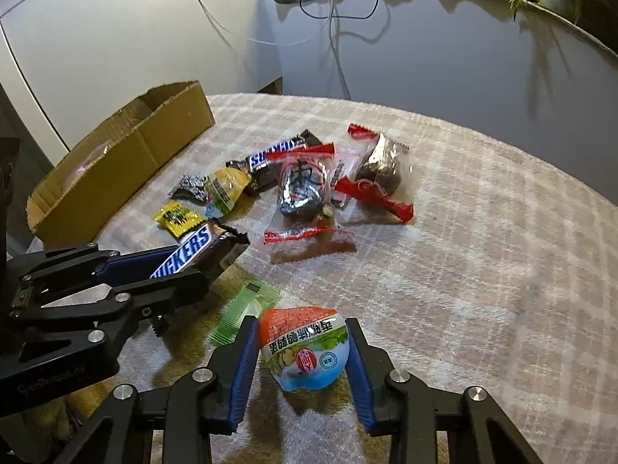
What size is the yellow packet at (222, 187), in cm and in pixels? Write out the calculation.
Actual size ≈ 4.4 cm
Edges: (205, 215), (235, 168)
Apparent size = √((235 - 205)² + (215 - 168)²) = 56 px
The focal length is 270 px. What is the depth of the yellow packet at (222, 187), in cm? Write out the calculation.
Distance = focal length · actual size / apparent size = 270 · 4.4 / 56 = 21.2 cm
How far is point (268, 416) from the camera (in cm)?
12.0
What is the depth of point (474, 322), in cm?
12.5
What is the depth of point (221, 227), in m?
0.150
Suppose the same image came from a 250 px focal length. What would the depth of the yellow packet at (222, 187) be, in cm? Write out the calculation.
Distance = focal length · actual size / apparent size = 250 · 4.4 / 56 = 19.6 cm
